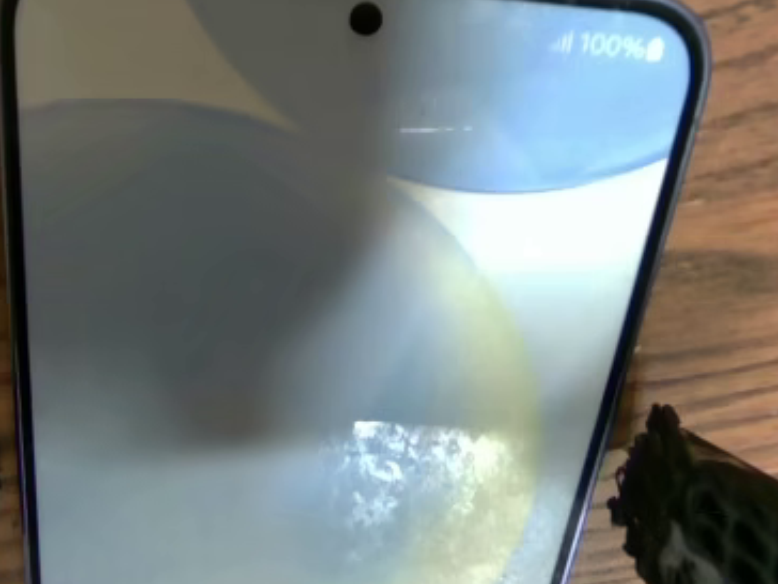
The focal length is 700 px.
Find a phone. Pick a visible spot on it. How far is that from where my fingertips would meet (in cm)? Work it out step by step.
Where the fingertips would meet: at (313, 456), depth ~ 9.5 cm
Phone: at (345, 155), depth ~ 8.5 cm
Ahead = object depth - fingertip depth = 8.5 - 9.5 = -1.0 cm
Right of the fingertips ~ 0.4 cm
Down from the fingertips ~ -4.0 cm
Straight-line distance = sqrt(ahead**2 + right**2 + down**2) = sqrt((-1.0)**2 + 0.4**2 + (-4.0)**2) = 4.1 cm
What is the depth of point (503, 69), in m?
0.081
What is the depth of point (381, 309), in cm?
9.2
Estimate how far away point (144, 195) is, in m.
0.086
